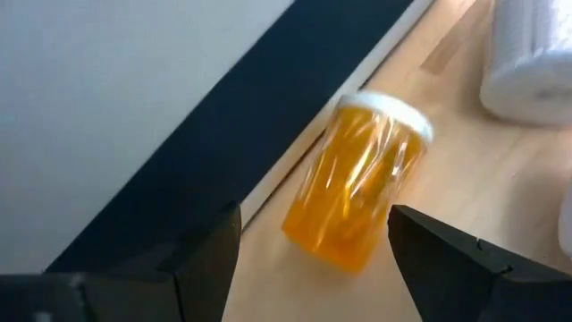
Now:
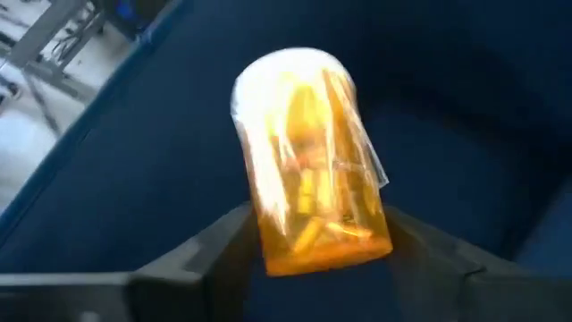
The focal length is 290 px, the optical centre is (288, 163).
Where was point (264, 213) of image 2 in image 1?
moved
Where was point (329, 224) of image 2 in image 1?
moved
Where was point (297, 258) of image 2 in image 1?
moved
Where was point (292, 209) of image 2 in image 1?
moved
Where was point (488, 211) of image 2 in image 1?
out of view
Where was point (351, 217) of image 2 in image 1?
moved
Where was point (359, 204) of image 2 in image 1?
moved
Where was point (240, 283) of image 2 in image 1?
on the gripper
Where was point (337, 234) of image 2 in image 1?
moved
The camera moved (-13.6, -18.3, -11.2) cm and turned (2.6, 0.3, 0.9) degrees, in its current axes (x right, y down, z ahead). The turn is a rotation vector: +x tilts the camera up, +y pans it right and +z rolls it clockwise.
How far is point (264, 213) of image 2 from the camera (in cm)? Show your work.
In image 1: it moved, so can't triangulate
Depth: about 9.4 cm
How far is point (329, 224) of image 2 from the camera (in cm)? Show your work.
In image 1: it moved, so can't triangulate
Depth: about 8.7 cm
